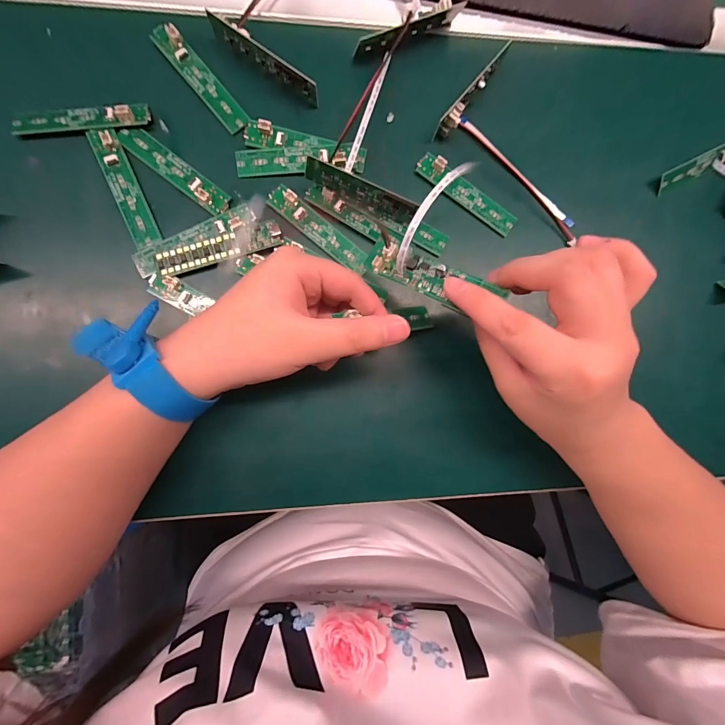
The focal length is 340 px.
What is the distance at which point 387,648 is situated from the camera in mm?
176

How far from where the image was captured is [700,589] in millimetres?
224

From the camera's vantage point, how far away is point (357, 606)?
19.5 centimetres

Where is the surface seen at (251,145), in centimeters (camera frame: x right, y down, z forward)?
(-7.8, -15.1, 23.9)

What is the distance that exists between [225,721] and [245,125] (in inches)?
13.11

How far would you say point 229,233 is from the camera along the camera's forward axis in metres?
0.23

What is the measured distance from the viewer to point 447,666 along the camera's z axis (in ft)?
0.55

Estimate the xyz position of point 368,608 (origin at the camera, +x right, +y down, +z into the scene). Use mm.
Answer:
(4, 139, 194)

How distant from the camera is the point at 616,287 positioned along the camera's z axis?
159 mm

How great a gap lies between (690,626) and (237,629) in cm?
28.7

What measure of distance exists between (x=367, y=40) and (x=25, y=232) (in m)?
0.27

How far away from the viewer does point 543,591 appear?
14.87 inches

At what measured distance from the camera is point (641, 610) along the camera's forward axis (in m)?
0.25

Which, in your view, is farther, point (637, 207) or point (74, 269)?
point (637, 207)

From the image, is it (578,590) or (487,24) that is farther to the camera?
(578,590)

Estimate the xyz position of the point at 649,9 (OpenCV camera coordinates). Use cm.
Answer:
(23.0, -28.3, 27.5)

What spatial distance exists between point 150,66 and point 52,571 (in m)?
0.32

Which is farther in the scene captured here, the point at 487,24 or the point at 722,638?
the point at 487,24

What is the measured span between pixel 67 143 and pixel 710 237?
1.585ft

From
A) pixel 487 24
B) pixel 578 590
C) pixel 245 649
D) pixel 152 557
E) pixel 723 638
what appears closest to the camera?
pixel 245 649

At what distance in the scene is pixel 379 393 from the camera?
254 mm

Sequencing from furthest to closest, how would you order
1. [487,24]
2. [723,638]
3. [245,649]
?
[487,24], [723,638], [245,649]

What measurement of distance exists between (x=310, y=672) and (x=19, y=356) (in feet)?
0.84
